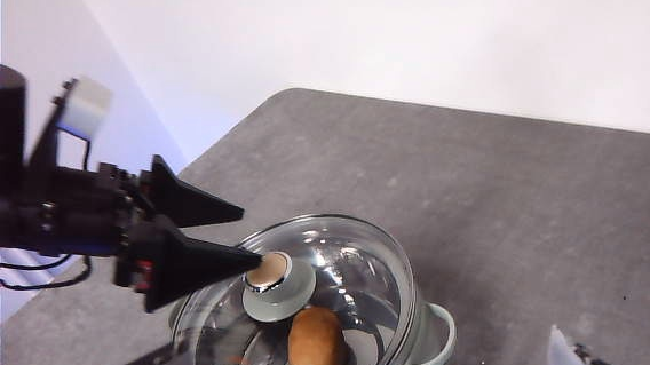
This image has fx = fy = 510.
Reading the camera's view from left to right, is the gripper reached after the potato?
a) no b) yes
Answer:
b
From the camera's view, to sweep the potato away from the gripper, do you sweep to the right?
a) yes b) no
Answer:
b
